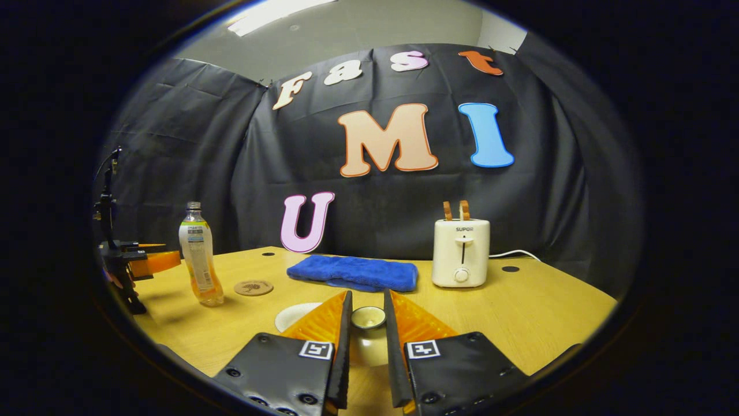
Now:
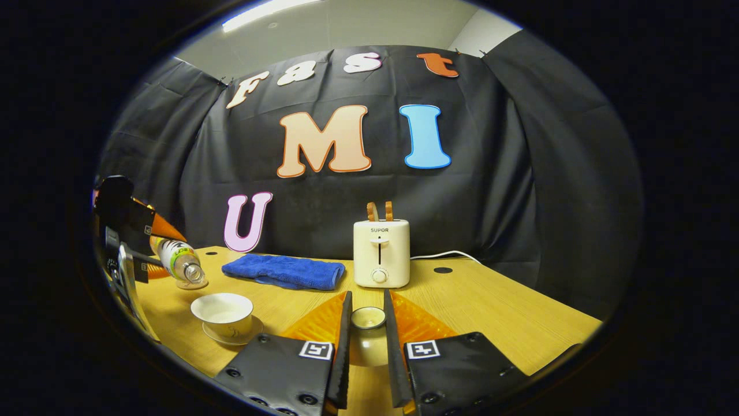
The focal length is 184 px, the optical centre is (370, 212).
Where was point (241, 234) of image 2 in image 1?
[300, 235]
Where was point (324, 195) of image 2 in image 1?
[390, 194]
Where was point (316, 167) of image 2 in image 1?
[382, 166]
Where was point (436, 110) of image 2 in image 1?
[493, 108]
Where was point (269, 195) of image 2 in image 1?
[330, 195]
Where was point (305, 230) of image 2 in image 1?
[370, 230]
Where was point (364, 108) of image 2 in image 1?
[423, 107]
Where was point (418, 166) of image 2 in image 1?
[484, 165]
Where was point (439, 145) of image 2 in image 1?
[502, 144]
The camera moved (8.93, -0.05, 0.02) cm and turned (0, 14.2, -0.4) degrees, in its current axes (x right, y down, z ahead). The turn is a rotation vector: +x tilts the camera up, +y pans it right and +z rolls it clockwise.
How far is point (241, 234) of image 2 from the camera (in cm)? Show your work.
In image 1: (300, 235)
Lens distortion: too large to triangulate
Estimated depth ≈ 75.7 cm
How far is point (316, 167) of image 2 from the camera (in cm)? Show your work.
In image 1: (382, 166)
Lens distortion: too large to triangulate
Estimated depth ≈ 69.4 cm
